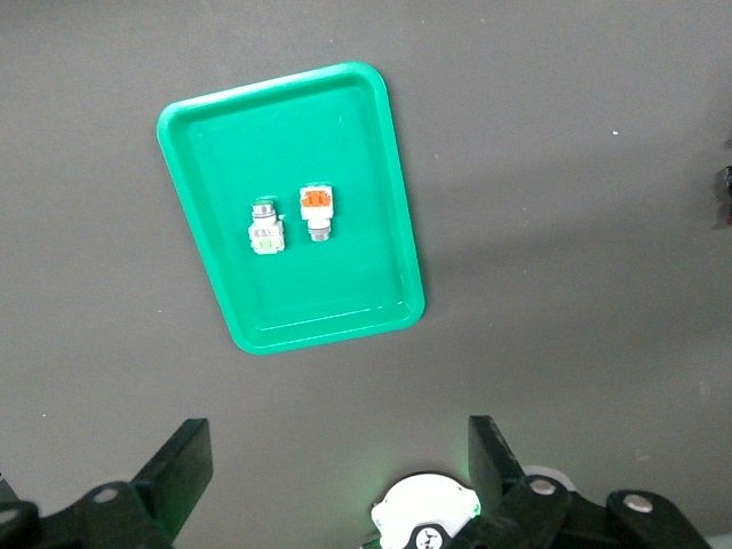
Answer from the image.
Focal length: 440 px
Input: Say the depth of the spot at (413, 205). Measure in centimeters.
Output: It's 55.8 centimeters away.
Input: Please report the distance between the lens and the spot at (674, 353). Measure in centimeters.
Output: It's about 64.3 centimeters away.
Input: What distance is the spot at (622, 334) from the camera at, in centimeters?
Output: Its depth is about 63.0 centimeters.
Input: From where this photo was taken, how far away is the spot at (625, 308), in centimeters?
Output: The camera is 61.4 centimeters from the spot at (625, 308).
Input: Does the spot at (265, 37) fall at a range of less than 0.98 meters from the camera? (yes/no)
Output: yes
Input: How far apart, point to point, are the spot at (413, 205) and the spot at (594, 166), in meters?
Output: About 0.226 meters.
